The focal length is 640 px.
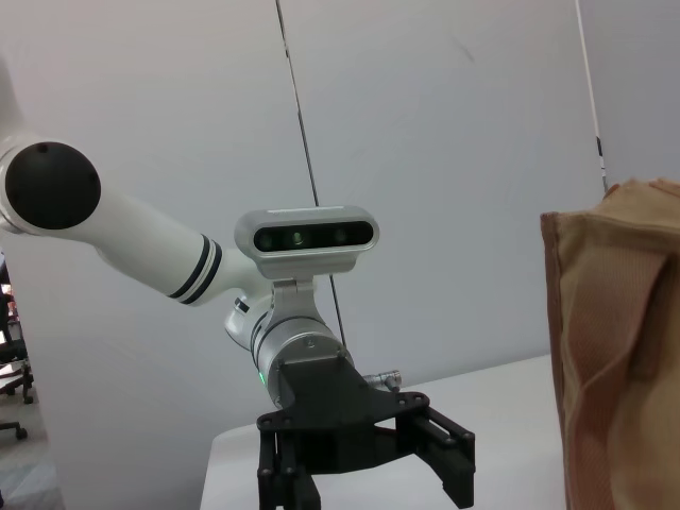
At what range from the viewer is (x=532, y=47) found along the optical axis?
0.873m

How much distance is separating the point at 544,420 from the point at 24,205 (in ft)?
1.728

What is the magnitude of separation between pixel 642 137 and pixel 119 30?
0.670 metres

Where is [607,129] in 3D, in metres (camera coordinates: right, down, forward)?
(0.354, -0.173, 0.883)

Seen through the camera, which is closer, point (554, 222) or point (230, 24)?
point (554, 222)

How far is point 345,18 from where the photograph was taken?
2.758ft

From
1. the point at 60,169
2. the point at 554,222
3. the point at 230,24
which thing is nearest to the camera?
the point at 554,222

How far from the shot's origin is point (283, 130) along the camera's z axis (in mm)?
840

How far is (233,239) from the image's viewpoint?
843 millimetres

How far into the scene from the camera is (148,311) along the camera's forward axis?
32.95 inches

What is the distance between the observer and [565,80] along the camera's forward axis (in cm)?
88.2

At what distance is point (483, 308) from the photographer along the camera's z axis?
0.892 metres

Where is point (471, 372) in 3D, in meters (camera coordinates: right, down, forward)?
(0.171, 0.161, 0.892)

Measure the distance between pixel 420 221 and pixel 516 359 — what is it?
238mm

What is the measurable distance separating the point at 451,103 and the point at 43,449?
2582mm

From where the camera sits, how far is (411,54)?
0.855 metres

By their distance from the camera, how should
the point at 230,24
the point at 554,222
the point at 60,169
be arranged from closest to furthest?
the point at 554,222, the point at 60,169, the point at 230,24

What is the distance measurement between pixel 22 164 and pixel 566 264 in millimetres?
355

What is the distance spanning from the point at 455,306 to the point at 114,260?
1.679 ft

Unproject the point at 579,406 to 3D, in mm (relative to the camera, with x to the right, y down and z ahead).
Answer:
(128, 83, 358)

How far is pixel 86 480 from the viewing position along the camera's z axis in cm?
84.1
